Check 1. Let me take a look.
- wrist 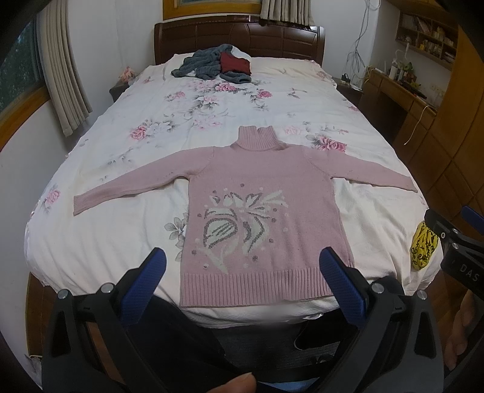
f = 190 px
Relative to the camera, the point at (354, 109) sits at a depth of 102.2 cm.
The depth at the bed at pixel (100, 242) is 39.4 cm.
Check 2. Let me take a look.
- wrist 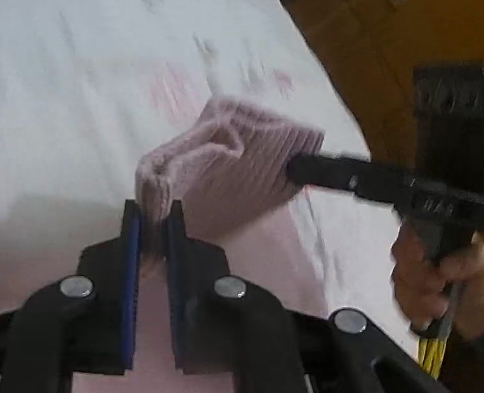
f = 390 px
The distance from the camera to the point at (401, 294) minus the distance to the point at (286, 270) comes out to -11.8 cm.
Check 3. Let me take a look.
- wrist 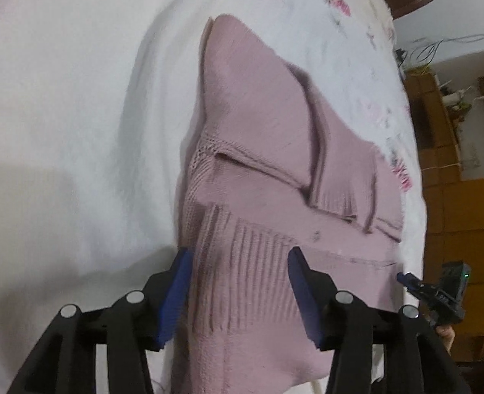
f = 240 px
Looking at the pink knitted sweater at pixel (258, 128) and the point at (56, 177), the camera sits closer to the point at (56, 177).
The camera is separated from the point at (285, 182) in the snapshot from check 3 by 22.7 cm.
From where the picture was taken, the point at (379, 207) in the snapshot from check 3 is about 36.2 cm away.
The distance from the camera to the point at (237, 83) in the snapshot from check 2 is 48.9 cm.
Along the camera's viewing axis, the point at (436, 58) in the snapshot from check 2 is 149.2 cm out.
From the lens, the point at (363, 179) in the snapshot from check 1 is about 57.5 cm away.
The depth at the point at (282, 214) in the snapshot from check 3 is 21.7 cm.
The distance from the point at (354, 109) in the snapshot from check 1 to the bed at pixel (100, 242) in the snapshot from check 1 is 152.5 cm.
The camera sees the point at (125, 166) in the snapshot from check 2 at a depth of 30.5 cm.
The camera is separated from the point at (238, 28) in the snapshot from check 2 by 57.6 cm.
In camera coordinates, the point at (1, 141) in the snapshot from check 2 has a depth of 22.2 cm.
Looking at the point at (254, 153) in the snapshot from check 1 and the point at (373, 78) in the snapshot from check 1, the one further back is the point at (373, 78) in the snapshot from check 1.
